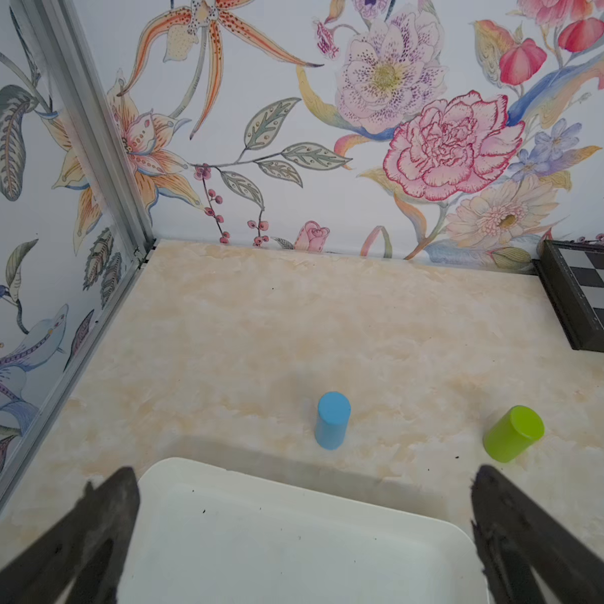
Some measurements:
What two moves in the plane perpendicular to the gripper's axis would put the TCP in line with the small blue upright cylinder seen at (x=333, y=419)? right: 0.023 m, then down: 0.137 m
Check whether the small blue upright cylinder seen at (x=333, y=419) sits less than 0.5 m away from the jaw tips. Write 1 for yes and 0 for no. 1
